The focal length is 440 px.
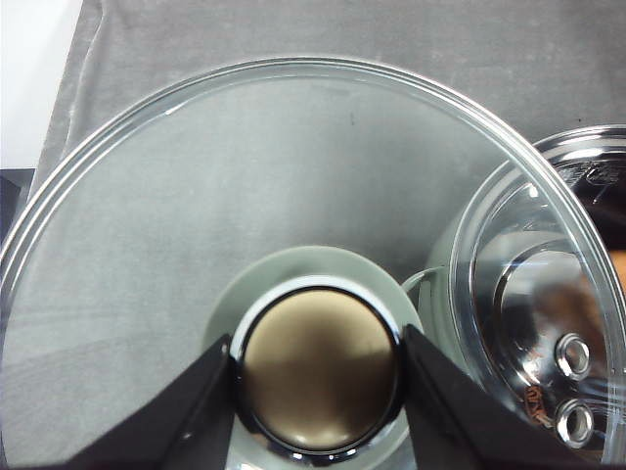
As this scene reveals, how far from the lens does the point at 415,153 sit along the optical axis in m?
0.477

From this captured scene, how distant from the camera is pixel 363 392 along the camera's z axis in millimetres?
107

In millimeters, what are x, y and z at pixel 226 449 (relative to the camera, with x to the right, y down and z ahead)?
(-24, 53, 109)

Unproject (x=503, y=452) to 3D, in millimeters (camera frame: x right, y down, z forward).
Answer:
(28, 35, 71)

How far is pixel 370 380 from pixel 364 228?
34.8 centimetres

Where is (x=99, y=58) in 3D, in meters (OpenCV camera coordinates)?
(-0.286, -0.223, 0.565)

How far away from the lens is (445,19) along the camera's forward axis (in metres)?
0.535

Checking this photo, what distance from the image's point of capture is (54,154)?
1.705 feet

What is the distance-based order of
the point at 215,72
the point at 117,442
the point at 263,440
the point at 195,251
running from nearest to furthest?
1. the point at 117,442
2. the point at 263,440
3. the point at 215,72
4. the point at 195,251

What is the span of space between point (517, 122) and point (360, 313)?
1.433 feet

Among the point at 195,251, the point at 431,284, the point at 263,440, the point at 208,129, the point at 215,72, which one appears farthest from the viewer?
the point at 208,129

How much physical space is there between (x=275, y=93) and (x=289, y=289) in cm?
45.7

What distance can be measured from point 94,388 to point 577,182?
0.458m

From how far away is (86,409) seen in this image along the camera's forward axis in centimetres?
41.2

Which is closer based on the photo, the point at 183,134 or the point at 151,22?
the point at 183,134

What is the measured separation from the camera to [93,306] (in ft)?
1.467

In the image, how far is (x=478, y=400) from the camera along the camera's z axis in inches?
3.39

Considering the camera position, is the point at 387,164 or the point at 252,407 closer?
the point at 252,407

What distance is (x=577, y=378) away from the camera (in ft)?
1.091

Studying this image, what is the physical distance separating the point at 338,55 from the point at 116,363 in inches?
16.30

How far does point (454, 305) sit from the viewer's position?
0.964ft

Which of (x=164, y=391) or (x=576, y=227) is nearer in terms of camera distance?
(x=164, y=391)

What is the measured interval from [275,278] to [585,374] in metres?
0.308
